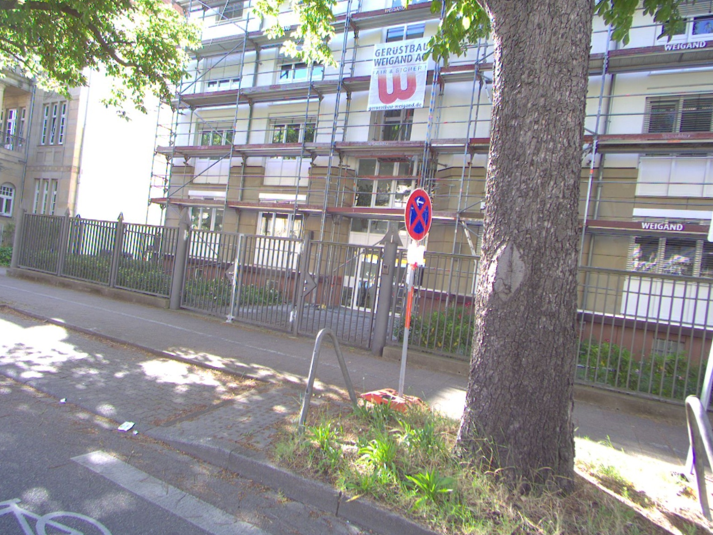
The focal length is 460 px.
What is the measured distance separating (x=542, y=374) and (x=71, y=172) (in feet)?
84.4

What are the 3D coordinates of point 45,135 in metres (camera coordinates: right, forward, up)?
(-16.90, 23.83, 6.93)

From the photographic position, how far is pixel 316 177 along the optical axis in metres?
16.2

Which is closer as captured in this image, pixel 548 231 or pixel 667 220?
pixel 548 231

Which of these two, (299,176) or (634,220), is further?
(299,176)

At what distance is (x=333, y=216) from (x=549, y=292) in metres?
12.3

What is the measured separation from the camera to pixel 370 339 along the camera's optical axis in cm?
1027

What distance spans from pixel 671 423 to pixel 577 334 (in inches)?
174

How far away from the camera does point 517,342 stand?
3271mm

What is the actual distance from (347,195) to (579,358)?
13.2m

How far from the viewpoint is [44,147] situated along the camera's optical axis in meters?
23.8

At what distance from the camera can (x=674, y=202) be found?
38.7 ft

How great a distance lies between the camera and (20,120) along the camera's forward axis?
83.3 feet

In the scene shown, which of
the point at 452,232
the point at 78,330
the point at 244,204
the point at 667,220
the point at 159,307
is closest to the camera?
the point at 78,330

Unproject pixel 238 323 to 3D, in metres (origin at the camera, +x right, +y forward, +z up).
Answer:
(-2.69, 10.23, -1.22)

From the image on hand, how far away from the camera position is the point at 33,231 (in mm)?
13777

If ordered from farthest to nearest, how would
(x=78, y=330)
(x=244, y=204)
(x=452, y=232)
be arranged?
(x=244, y=204) → (x=452, y=232) → (x=78, y=330)

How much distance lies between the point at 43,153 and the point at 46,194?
7.10 feet

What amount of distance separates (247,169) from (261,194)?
1.16 metres

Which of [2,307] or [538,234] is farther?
[2,307]

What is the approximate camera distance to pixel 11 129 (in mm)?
27472

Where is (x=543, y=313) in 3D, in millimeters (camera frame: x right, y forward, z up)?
(1293, 3268, -308)

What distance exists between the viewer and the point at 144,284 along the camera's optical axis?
38.0ft
